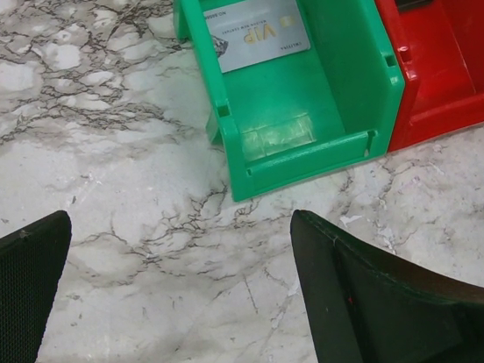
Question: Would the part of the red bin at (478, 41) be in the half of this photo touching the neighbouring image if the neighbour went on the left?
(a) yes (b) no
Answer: b

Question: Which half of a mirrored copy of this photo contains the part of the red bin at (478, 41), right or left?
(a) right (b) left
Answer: b

